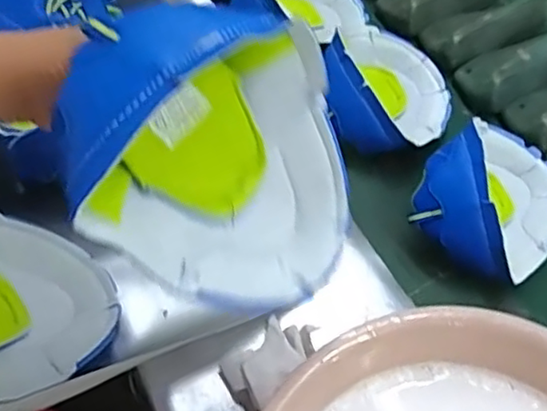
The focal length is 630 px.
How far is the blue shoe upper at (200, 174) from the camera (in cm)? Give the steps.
Edge pixels: (200, 6), (202, 298)
Physical size ≈ 18.2 cm
Size in the image = √((202 - 200)² + (298 - 6)²) = 292 px
Depth = focal length · physical size / size in the image = 630 · 18.2 / 292 = 39.3 cm
